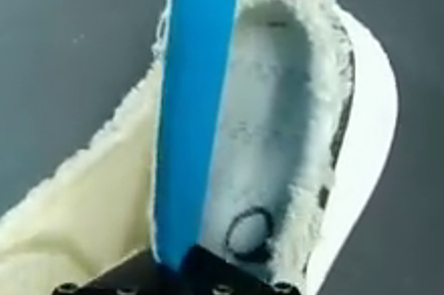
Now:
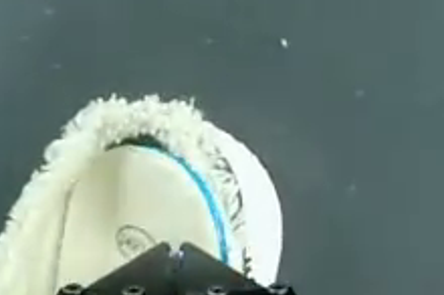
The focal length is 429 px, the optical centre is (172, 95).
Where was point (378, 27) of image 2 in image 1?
out of view
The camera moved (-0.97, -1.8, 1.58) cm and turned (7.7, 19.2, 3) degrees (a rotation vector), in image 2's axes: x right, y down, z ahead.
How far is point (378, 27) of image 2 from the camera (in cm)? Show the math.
In image 1: out of view, so can't triangulate
Depth ≈ 14.8 cm
